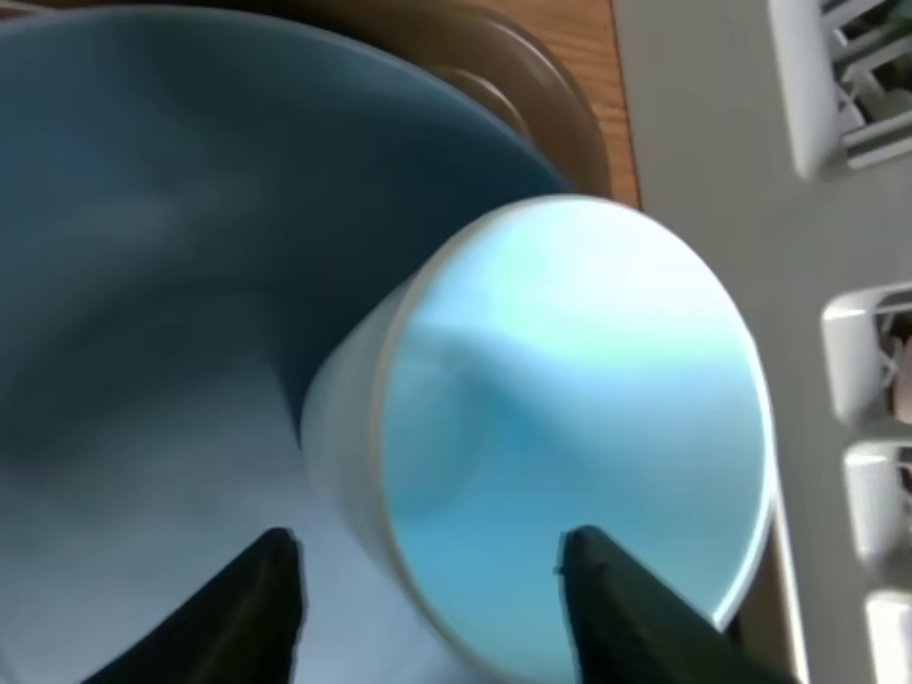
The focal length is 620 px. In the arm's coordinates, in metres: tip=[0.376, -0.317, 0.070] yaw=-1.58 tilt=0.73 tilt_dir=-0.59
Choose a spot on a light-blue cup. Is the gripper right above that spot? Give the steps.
Light-blue cup: pixel (538, 405)
Where the gripper would land: (301, 507)
Offset right in the image ≈ 0.050 m
Offset up in the image ≈ 0.026 m
Image right, in the arm's axes = (cos(yaw), sin(yaw)) = (cos(-1.58), sin(-1.58)) = (-0.009, -1.000)
Image up, in the arm's axes = (-sin(yaw), cos(yaw)) = (1.000, -0.009)
Move = offset right × image right + offset up × image up = 0.050 × (-0.009, -1.000) + 0.026 × (1.000, -0.009) = (0.026, -0.050) m
Goal = tip + move = (0.376, -0.317) + (0.026, -0.050) = (0.402, -0.367) m
Distance to move = √(0.026² + (-0.050)²) = 0.056 m
Lined up (within 0.02 m)? 0.056 ≥ 0.02, so no
